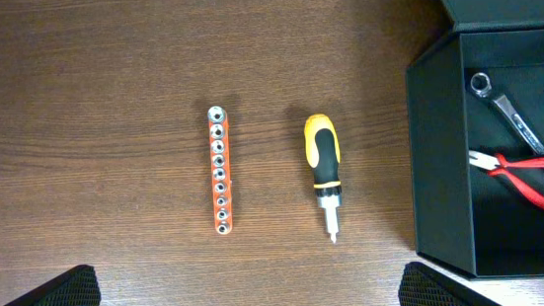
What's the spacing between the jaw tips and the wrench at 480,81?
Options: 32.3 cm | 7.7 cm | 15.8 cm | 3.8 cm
32.3 cm
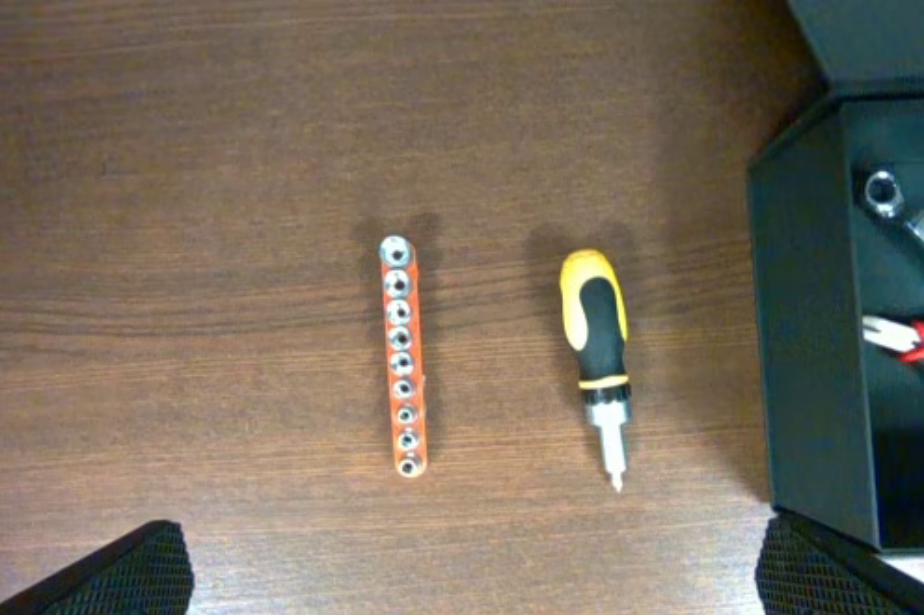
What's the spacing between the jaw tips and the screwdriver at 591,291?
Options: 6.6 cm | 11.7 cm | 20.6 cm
20.6 cm
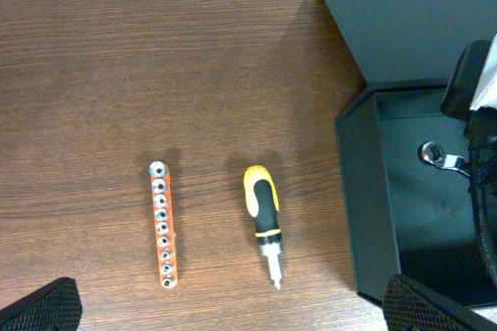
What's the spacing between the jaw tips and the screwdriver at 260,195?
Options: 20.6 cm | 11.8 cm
20.6 cm
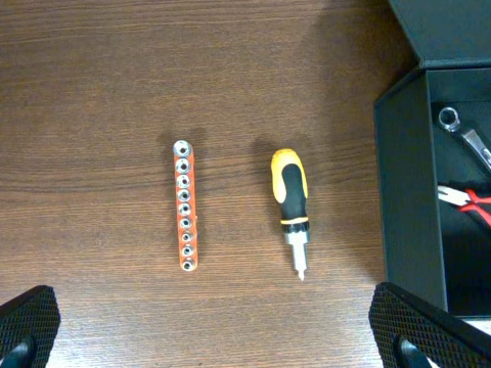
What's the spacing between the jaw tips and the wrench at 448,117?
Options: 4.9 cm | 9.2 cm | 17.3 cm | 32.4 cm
32.4 cm
